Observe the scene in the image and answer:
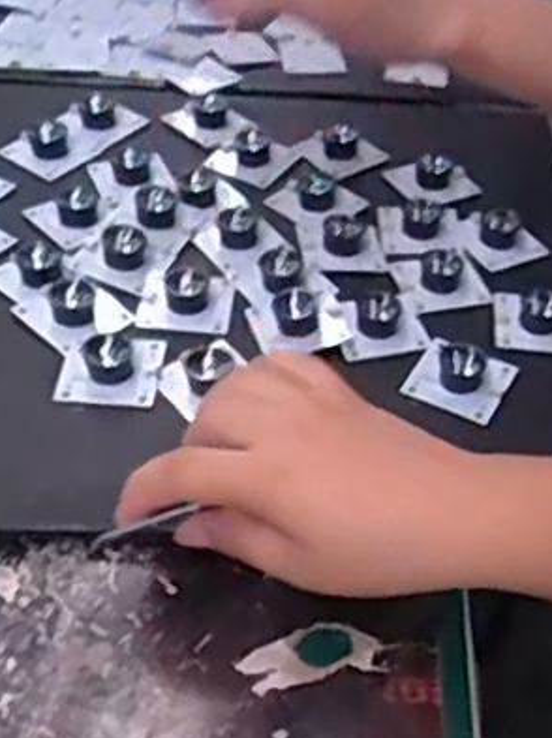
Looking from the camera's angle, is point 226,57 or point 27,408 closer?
point 27,408

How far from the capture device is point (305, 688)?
1.263 feet

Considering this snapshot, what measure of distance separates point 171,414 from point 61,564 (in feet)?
0.29

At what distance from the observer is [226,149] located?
646 millimetres

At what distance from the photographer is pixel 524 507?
1.213ft

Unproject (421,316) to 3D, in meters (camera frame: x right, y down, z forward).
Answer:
(0.075, -0.026, 0.533)

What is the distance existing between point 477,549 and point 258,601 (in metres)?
0.10

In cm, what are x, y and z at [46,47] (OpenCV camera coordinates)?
(-15.4, -21.6, 75.2)

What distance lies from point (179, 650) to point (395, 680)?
8.4 cm

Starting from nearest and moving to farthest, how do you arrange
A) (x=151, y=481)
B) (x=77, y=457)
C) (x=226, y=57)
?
(x=151, y=481) → (x=77, y=457) → (x=226, y=57)

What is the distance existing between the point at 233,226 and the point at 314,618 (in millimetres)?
236

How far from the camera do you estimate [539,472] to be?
37.5 centimetres

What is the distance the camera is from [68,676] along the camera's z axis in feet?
1.28

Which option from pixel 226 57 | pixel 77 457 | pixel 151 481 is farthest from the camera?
pixel 226 57

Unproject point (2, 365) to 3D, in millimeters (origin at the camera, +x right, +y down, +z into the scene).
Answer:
(-125, 0, 501)

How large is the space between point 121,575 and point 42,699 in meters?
0.06

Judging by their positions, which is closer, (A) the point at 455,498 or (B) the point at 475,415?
(A) the point at 455,498

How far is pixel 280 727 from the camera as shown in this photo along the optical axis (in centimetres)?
37.4

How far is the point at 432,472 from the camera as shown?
37.7 cm

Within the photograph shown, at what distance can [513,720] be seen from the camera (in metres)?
0.97

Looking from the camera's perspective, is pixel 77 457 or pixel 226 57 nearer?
pixel 77 457

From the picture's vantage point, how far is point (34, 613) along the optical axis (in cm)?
41.0

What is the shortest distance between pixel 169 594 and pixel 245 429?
8.4cm
